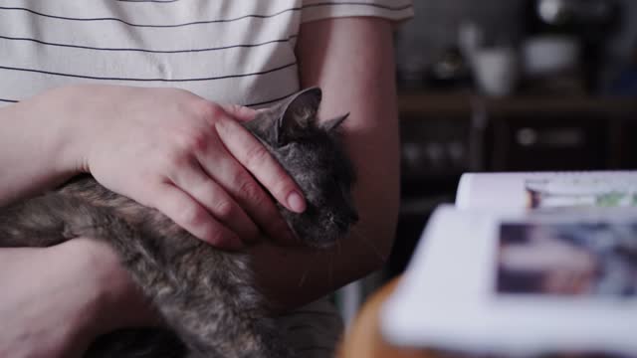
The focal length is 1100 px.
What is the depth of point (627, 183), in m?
0.712
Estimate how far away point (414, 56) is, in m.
2.554
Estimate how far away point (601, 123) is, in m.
2.199
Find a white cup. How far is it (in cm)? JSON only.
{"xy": [496, 71], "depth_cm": 224.0}
